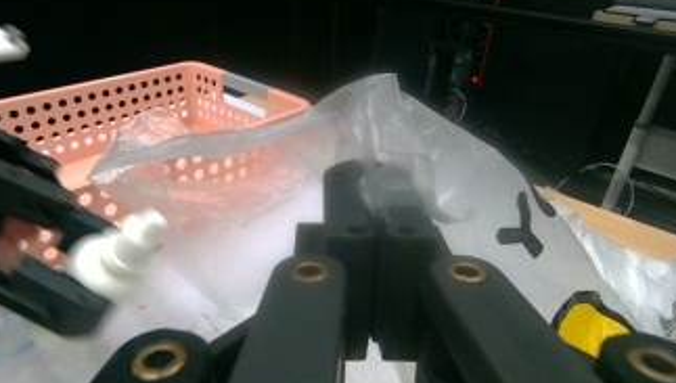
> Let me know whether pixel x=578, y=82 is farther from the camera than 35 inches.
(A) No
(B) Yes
(B) Yes
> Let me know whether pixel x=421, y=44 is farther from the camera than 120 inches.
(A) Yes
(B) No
(B) No
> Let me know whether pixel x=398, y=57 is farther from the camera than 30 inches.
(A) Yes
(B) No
(A) Yes
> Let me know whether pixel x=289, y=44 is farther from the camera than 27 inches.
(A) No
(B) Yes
(B) Yes
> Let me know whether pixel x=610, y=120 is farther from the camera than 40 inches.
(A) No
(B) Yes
(B) Yes
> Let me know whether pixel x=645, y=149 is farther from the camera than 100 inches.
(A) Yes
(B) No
(B) No
